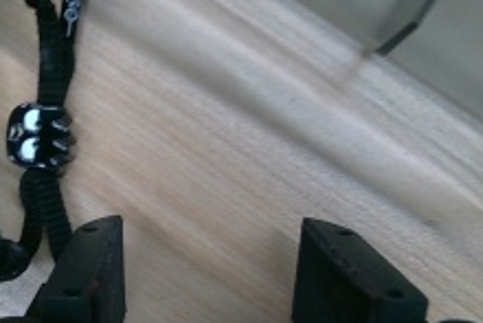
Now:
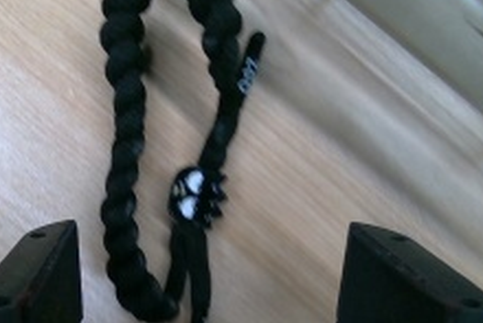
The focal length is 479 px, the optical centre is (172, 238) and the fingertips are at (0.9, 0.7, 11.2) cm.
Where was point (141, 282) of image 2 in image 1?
out of view
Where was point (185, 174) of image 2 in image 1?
[21, 114]
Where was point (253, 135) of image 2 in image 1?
[95, 72]
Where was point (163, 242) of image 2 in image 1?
[11, 198]
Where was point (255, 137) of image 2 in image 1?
[97, 74]
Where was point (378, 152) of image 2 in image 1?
[229, 78]
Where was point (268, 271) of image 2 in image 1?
[132, 219]
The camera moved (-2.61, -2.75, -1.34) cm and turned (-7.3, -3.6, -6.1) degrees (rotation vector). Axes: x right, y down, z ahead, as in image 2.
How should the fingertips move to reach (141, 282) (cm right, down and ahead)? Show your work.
Same point in image 1: out of view, so can't triangulate
Depth by eye: about 11.8 cm
Right of the camera = (x - centre x) * depth / focal length = (141 - 172) * 11.8 / 479 = -0.8 cm
Down from the camera = (y - centre y) * depth / focal length = (282 - 238) * 11.8 / 479 = 1.1 cm
From the fingertips = (right, down, depth) - fingertips = (-0.8, 1.1, 11.8) - (0.9, 0.7, 11.2) = (-1.7, 0.4, 0.6) cm
Would the fingertips close on that exact spot? yes
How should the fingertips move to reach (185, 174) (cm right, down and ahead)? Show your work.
Same point in image 1: (21, 114)
Lens distortion: small
With the camera's turn undone = (21, 114) rotated by (7.3, 3.6, 6.1) degrees = (65, 35)
Shift in y = 35 - 174 = -139 px
Pixels from centre = 35 - 238 = -203 px
Depth = (focal length * move down - pixels from centre * move ahead) / shift = (479 * (-2.75) - (-203) * (-1.34)) / (-139) = (-1317.25 - 272.02) / (-139) = -1589.27 / (-139) = 11.4 cm
Right of the camera = (x - centre x) * depth / focal length = (185 - 172) * 11.4 / 479 = 0.3 cm
Down from the camera = (y - centre y) * depth / focal length = (174 - 238) * 11.4 / 479 = -1.5 cm
From the fingertips = (right, down, depth) - fingertips = (0.3, -1.5, 11.4) - (0.9, 0.7, 11.2) = (-0.6, -2.2, 0.2) cm
Would the fingertips close on that exact spot? no
